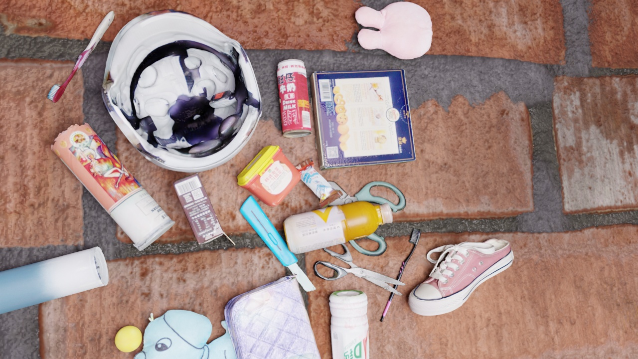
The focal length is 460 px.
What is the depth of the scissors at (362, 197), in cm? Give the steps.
Opposite edges: (329, 204), (405, 204)
Actual span parallel to the image plane ≈ 14.2 cm
Span in the image = 405 - 329 = 76 px
Depth = focal length * actual span / span in the image = 460 * 14.2 / 76 = 85.9 cm
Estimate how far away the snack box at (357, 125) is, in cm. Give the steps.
Opposite edges: (314, 119), (410, 119)
Actual span parallel to the image plane ≈ 18.3 cm
Span in the image = 410 - 314 = 96 px
Depth = focal length * actual span / span in the image = 460 * 18.3 / 96 = 87.7 cm
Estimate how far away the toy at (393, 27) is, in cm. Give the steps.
Opposite edges: (358, 33), (432, 33)
Actual span parallel to the image plane ≈ 14.5 cm
Span in the image = 432 - 358 = 74 px
Depth = focal length * actual span / span in the image = 460 * 14.5 / 74 = 90.1 cm
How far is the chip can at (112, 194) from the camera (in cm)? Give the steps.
Opposite edges: (63, 130), (158, 238)
Actual span parallel to the image plane ≈ 23.1 cm
Span in the image = sqrt((158 - 63)^2 + (238 - 130)^2) = 144 px
Depth = focal length * actual span / span in the image = 460 * 23.1 / 144 = 73.8 cm
